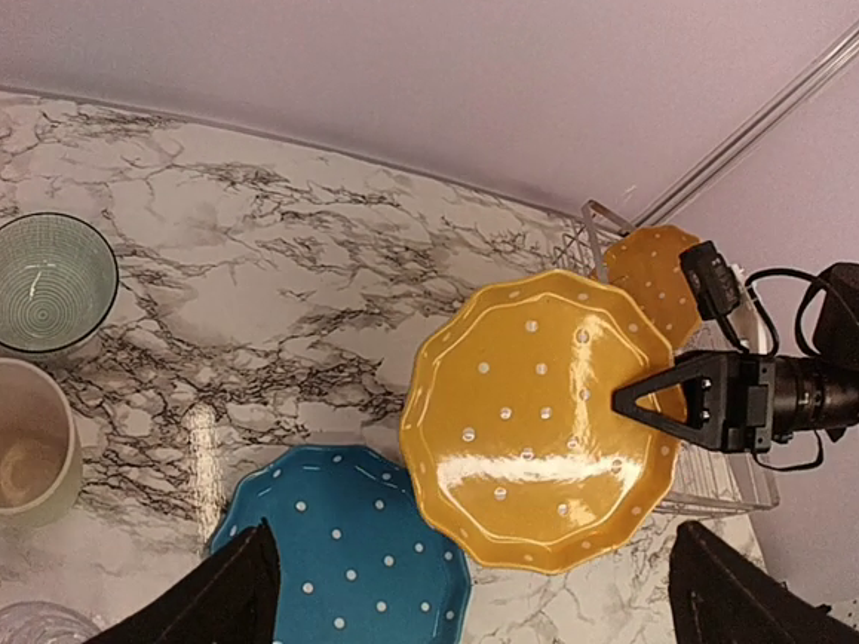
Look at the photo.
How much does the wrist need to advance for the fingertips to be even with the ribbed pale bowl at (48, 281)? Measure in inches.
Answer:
Approximately 8.0 in.
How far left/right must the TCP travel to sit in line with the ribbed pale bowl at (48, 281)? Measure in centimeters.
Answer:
Left: 32.1 cm.
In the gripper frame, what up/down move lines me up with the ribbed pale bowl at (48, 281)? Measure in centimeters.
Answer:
Down: 2.2 cm.
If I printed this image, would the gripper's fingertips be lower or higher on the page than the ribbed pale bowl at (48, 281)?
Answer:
Lower.
